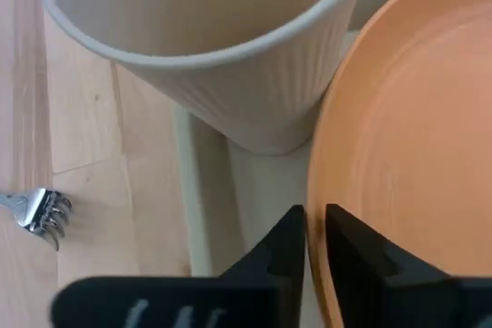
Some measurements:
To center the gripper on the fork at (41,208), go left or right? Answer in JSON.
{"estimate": "left"}
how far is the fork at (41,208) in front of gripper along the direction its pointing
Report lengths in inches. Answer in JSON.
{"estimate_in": 1.9}
